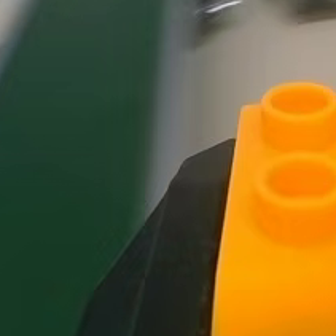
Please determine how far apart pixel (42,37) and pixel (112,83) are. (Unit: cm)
Just about 6.3 cm.

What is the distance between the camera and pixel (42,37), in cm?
Maybe 33.0 cm.

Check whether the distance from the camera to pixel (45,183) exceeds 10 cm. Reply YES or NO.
YES

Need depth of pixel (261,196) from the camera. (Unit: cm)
6.4 cm from the camera.

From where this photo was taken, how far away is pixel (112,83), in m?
It's 0.288 m away.

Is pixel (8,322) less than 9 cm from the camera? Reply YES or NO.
NO

